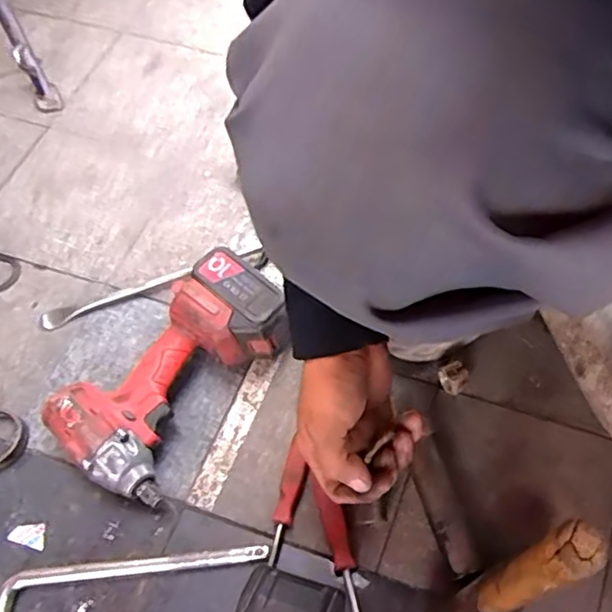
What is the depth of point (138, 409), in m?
0.574
